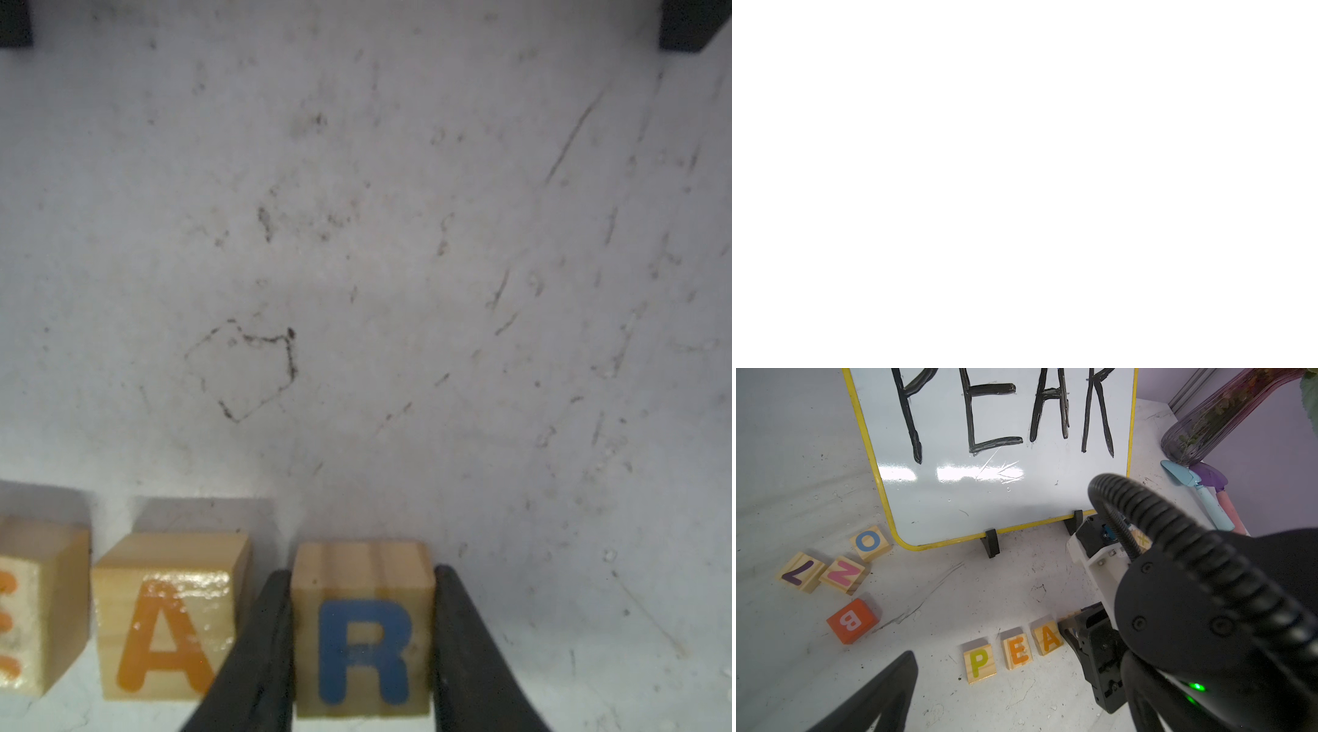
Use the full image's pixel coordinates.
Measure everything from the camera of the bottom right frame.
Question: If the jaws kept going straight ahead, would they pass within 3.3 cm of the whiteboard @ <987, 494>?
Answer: no

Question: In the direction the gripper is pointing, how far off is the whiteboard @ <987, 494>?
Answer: 19.2 cm

